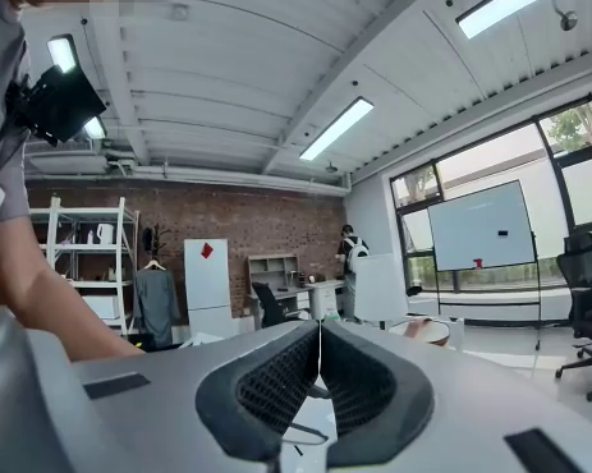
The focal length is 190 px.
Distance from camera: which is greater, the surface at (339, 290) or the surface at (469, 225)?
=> surface at (339, 290)
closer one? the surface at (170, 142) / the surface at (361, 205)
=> surface at (170, 142)
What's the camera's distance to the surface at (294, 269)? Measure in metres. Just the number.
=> 3.40
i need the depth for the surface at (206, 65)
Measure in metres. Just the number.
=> 1.34
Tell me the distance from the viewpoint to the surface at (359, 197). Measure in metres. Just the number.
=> 3.84
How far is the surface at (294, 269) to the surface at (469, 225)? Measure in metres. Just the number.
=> 2.72
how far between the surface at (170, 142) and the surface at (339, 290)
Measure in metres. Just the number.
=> 3.59
